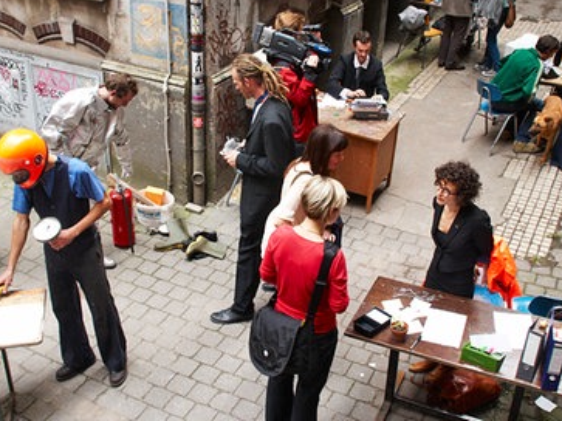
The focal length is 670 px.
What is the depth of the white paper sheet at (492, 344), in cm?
426.2
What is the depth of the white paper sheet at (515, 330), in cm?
441.8
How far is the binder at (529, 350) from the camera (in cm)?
396.3
